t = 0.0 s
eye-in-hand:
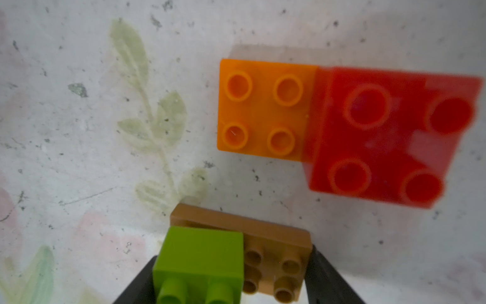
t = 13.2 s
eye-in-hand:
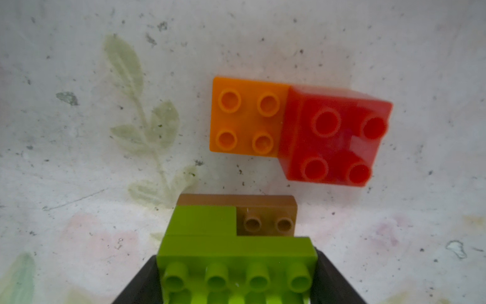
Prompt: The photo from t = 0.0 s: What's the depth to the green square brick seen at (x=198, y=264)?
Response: Maybe 3.0 inches.

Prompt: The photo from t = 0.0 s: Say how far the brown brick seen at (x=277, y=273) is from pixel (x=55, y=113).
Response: approx 5.0 inches

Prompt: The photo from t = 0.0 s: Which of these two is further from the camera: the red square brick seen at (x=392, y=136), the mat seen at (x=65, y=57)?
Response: the mat

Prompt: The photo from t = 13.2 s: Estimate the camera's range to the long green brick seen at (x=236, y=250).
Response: Maybe 3.4 inches.

